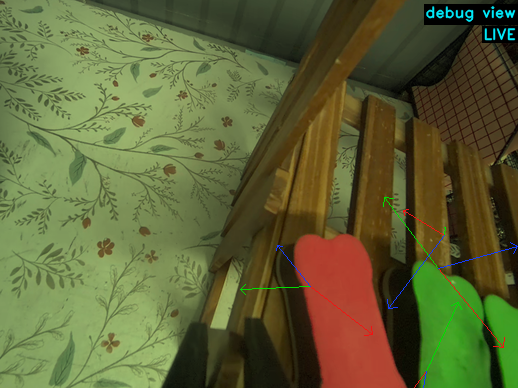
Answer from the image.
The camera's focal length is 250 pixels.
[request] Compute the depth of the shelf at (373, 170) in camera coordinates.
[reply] 6.6 in
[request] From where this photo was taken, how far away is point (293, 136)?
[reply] 4.4 in
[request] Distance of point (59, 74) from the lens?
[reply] 10.8 in
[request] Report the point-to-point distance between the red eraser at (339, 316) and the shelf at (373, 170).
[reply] 3.9 in
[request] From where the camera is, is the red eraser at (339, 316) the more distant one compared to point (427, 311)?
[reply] no
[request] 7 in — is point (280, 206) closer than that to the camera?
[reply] yes
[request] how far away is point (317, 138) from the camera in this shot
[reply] 6.0 in
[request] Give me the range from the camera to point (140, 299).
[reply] 8.6 in
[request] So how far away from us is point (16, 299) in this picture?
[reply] 7.1 in
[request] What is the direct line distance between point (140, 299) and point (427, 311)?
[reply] 8.4 in
